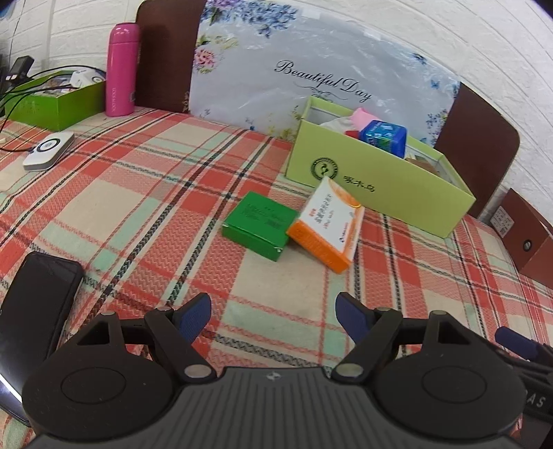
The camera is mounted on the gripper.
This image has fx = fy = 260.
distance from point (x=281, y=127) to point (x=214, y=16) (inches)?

Around 10.1 inches.

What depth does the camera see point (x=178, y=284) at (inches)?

Around 7.7 inches.

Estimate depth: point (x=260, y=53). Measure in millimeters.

Around 365 millimeters.

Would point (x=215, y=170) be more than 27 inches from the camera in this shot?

No.

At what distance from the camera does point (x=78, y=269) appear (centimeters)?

Around 16.4 centimeters.

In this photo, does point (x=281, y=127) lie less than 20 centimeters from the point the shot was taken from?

No.

